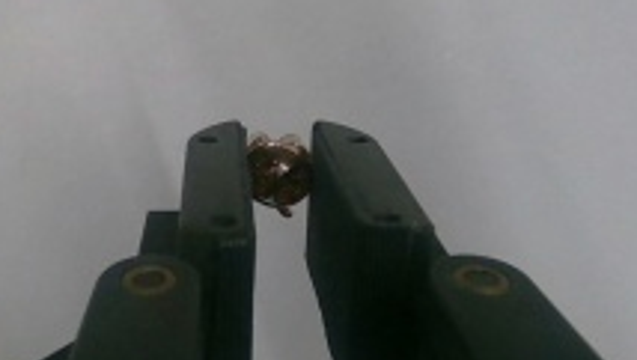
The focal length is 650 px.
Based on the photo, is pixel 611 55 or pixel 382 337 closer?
pixel 382 337

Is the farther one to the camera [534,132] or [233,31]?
[534,132]

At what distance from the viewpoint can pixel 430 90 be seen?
16.3 centimetres

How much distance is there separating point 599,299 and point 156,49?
12.5 cm

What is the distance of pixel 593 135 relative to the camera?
0.177 m

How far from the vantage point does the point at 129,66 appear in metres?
0.141

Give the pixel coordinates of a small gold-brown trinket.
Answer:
(278, 180)

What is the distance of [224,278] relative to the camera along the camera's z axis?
0.073m

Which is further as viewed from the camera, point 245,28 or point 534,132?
point 534,132

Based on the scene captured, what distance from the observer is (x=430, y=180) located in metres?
0.163

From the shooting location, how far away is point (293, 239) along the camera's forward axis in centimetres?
15.1

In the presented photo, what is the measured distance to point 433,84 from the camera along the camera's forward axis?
164 mm

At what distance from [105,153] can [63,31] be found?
0.029 m

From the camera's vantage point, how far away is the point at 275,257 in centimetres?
15.1

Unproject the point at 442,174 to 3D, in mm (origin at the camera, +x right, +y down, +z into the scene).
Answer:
(29, -2, 164)

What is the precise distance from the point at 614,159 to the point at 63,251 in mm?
138

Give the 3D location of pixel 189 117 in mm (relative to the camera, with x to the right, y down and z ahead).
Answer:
(-30, -14, 145)

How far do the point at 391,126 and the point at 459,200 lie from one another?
2.5 cm
